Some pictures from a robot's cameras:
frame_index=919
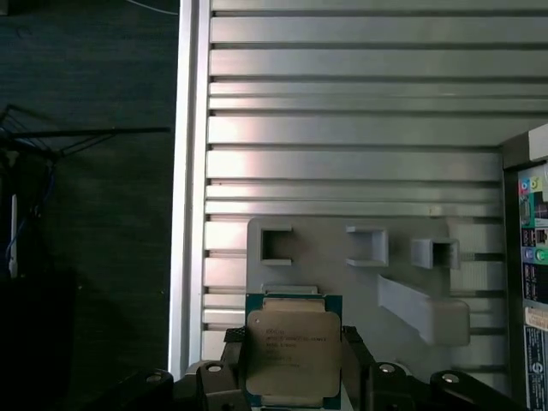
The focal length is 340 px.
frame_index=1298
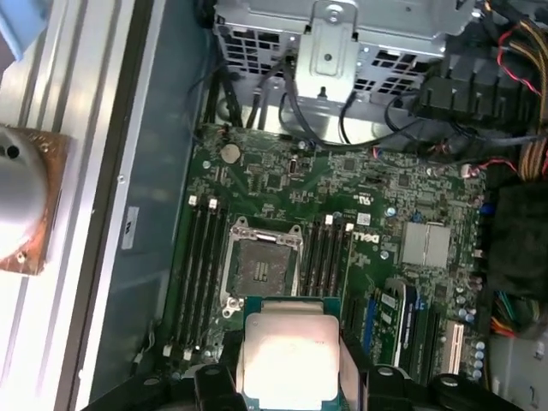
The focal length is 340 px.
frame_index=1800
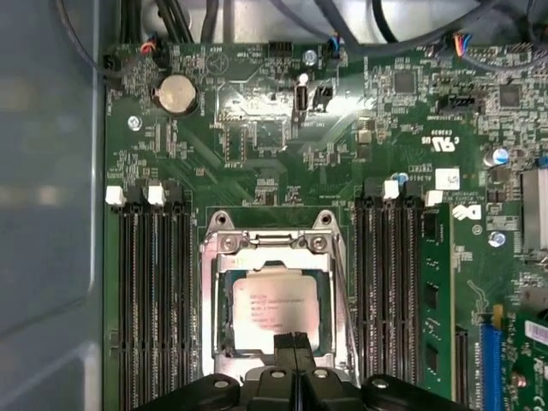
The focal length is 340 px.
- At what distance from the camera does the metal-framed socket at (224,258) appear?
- That's 0.174 m.
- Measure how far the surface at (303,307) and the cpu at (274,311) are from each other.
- About 0.015 m.
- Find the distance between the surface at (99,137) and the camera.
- It's roughly 0.178 m from the lens.
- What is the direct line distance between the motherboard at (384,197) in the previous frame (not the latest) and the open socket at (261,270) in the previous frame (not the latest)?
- 0.146 m
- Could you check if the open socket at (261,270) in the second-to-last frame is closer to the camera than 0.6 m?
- Yes.
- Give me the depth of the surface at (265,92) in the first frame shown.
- That's 0.389 m.
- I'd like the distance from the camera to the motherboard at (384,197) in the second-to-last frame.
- About 0.349 m from the camera.
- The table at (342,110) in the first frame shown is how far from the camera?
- The table at (342,110) in the first frame shown sits about 0.384 m away.
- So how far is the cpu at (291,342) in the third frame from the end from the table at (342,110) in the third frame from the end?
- Around 0.296 m.
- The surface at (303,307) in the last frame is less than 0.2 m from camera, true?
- Yes.
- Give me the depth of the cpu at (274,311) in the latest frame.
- It's roughly 0.172 m from the lens.
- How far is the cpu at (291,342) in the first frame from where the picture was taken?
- Depth: 0.153 m.
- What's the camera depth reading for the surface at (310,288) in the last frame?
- It's 0.173 m away.
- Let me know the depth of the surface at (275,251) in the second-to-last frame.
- Maybe 0.342 m.
